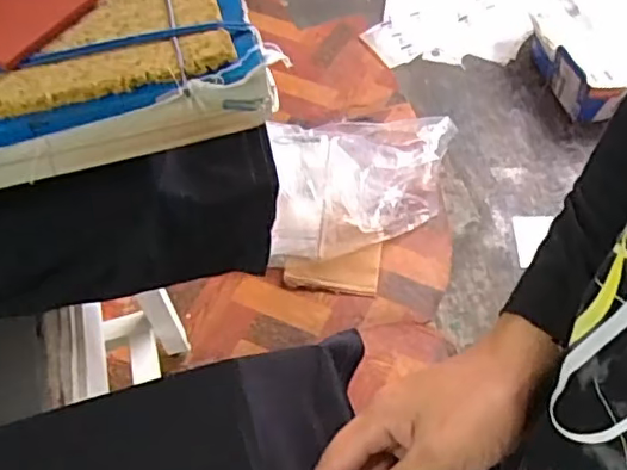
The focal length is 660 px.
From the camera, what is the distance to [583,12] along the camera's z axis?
79.28 inches

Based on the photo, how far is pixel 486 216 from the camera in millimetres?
1670

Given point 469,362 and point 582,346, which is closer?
point 582,346

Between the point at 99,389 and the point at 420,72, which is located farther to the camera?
the point at 420,72

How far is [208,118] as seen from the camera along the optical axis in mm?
462

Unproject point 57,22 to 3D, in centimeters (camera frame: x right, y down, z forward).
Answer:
(-17.7, -14.9, 46.0)

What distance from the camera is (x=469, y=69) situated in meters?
2.023

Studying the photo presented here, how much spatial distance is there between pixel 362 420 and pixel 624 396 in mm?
153

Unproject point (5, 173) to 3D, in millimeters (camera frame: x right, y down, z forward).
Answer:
(-206, -43, 455)

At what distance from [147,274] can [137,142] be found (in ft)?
0.573

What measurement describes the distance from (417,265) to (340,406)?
1.162 meters

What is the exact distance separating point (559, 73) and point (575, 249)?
5.598 ft

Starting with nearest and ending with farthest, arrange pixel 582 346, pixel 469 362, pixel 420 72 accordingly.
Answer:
1. pixel 582 346
2. pixel 469 362
3. pixel 420 72

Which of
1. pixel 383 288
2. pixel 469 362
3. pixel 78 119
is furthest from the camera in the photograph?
pixel 383 288

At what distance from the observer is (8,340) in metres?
0.587

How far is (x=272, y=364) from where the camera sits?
1.506ft

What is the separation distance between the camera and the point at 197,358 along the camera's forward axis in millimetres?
1455

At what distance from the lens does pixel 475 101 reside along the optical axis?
193.7 centimetres

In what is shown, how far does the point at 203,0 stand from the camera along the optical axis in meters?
0.470

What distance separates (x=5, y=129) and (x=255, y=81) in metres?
0.162

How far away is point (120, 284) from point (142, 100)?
22.0 centimetres

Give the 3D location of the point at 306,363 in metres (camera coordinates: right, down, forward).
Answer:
(-0.004, 0.086, 0.461)
